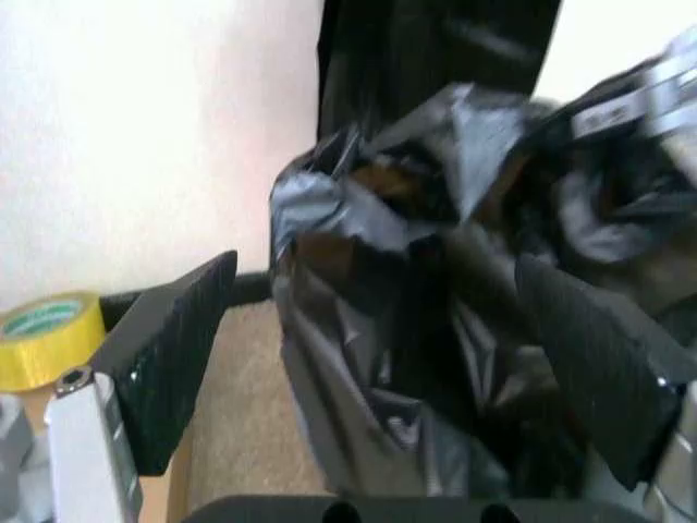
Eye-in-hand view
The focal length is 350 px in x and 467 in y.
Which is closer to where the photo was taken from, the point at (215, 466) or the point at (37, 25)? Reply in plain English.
The closer one is the point at (37, 25).
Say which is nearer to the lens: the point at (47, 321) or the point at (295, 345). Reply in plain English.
The point at (295, 345), I think.
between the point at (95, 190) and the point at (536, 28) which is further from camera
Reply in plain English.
The point at (95, 190) is more distant.
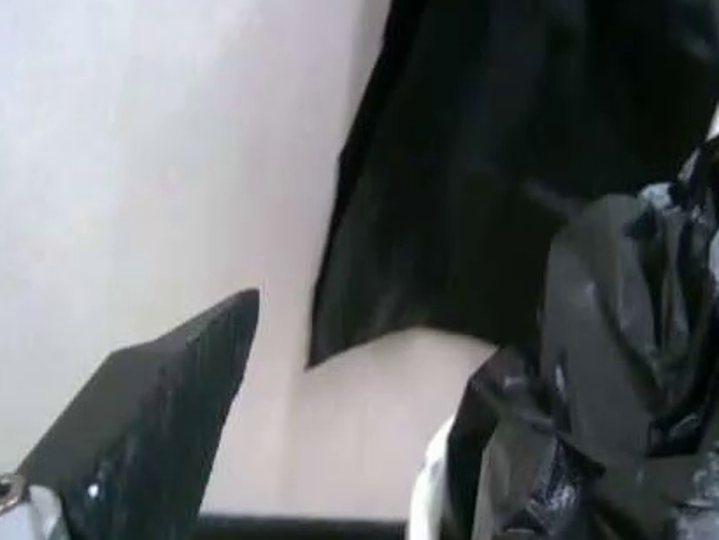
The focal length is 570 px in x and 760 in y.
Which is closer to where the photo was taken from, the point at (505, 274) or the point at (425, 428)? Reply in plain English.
The closer one is the point at (505, 274).
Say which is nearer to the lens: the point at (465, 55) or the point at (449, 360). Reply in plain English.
The point at (465, 55), I think.
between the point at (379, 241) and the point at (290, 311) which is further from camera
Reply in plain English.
The point at (290, 311) is more distant.
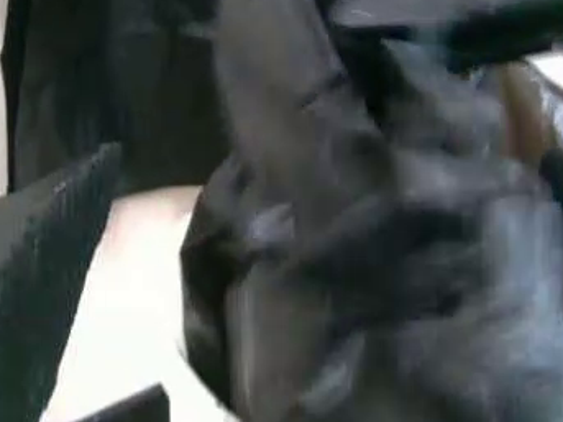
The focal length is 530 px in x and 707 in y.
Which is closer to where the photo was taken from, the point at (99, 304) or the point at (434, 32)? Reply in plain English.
The closer one is the point at (434, 32).
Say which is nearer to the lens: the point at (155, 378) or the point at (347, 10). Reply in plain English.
The point at (347, 10), I think.
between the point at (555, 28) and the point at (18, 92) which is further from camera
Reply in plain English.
The point at (18, 92) is more distant.
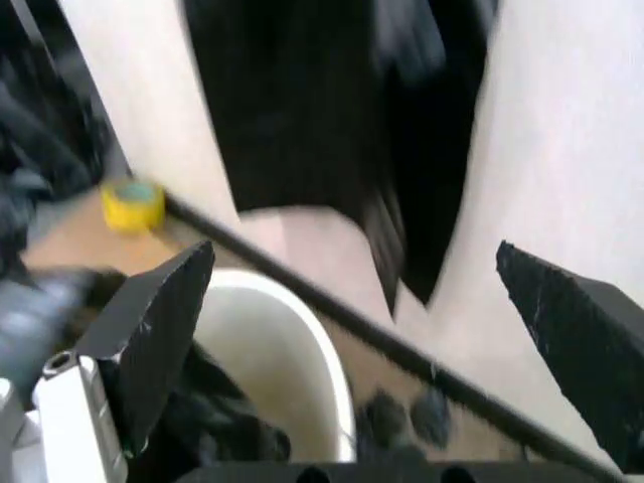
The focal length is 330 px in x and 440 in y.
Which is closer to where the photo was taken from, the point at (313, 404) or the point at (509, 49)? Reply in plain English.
The closer one is the point at (509, 49).
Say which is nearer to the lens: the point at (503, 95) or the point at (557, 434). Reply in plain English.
The point at (503, 95), I think.
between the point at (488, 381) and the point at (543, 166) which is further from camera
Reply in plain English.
The point at (488, 381) is more distant.
